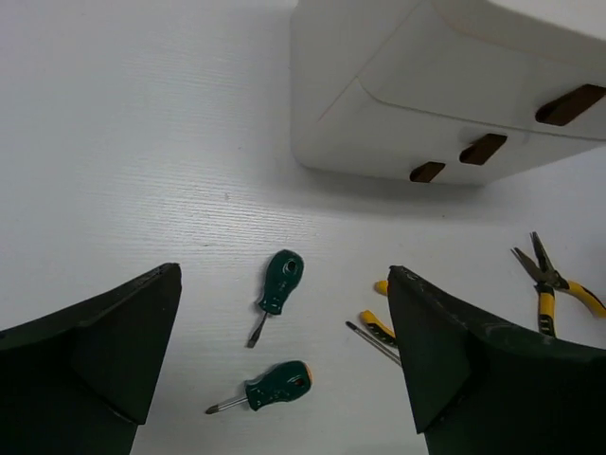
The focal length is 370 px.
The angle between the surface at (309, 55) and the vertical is 1°.
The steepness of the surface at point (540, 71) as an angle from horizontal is 89°.
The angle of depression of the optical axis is 69°.
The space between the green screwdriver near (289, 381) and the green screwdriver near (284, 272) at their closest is 1.0 inches.
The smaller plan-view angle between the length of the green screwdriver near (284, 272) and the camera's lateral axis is 63°.
